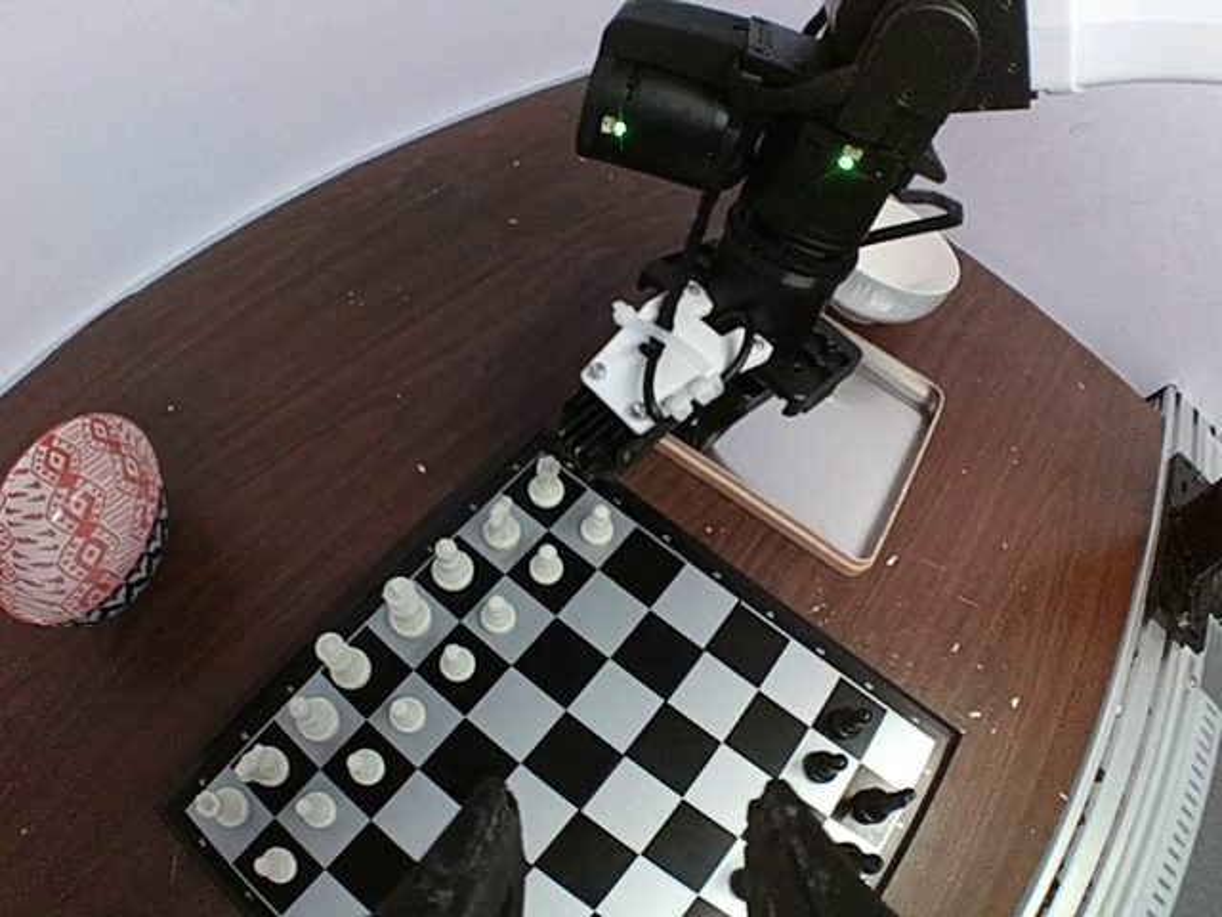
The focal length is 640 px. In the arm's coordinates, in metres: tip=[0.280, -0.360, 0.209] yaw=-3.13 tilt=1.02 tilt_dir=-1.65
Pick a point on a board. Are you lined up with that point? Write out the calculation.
Board: pixel (652, 688)
Where the gripper would land if lowered vertically: (570, 836)
Gap right in the image ≈ 0.035 m
Gap up in the image ≈ 0.068 m
Image right, in the arm's axes = (cos(yaw), sin(yaw)) = (cos(-3.13), sin(-3.13)) = (-1.000, -0.012)
Image up, in the arm's axes = (-sin(yaw), cos(yaw)) = (0.012, -1.000)
Move = gap right × image right + gap up × image up = 0.035 × (-1.000, -0.012) + 0.068 × (0.012, -1.000) = (-0.034, -0.068) m
Target = tip + move = (0.280, -0.360) + (-0.034, -0.068) = (0.246, -0.428) m
Length of the move = √((-0.034)² + (-0.068)²) = 0.076 m
Lined up (within 0.02 m)? 0.076 ≥ 0.02, so no
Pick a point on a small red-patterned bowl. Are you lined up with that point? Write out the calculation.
Small red-patterned bowl: pixel (83, 497)
Where the gripper would land if lowered vertically: (570, 836)
Gap right in the image ≈ -0.289 m
Gap up in the image ≈ 0.132 m
Image right, in the arm's axes = (cos(yaw), sin(yaw)) = (cos(-3.13), sin(-3.13)) = (-1.000, -0.012)
Image up, in the arm's axes = (-sin(yaw), cos(yaw)) = (0.012, -1.000)
Move = gap right × image right + gap up × image up = -0.289 × (-1.000, -0.012) + 0.132 × (0.012, -1.000) = (0.291, -0.129) m
Target = tip + move = (0.280, -0.360) + (0.291, -0.129) = (0.571, -0.489) m
Length of the move = √(0.291² + (-0.129)²) = 0.318 m
Lined up (within 0.02 m)? 0.318 ≥ 0.02, so no
